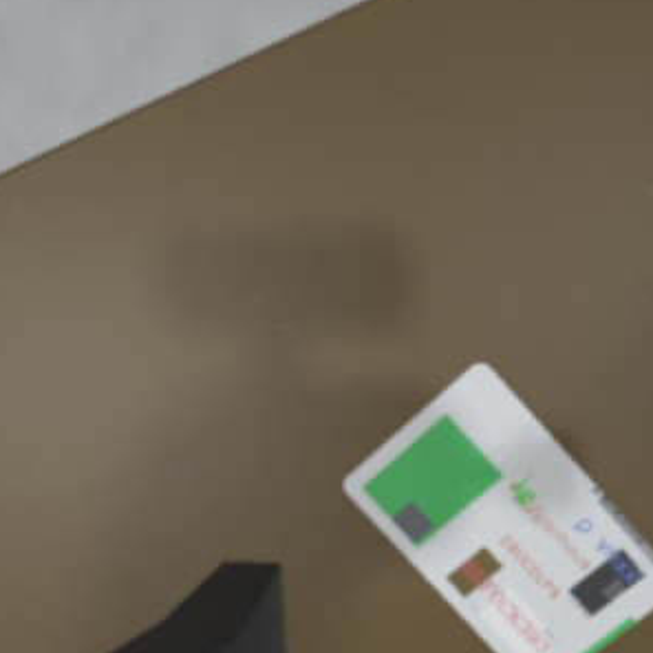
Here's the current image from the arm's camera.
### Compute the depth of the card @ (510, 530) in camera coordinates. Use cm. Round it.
Depth: 19 centimetres.

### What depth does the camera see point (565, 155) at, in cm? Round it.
18 centimetres, roughly.

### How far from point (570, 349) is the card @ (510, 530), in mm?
About 53 millimetres.

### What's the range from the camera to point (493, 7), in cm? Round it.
It's about 18 centimetres away.

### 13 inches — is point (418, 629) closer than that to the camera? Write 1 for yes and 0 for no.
1

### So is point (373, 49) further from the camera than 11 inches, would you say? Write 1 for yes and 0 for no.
0

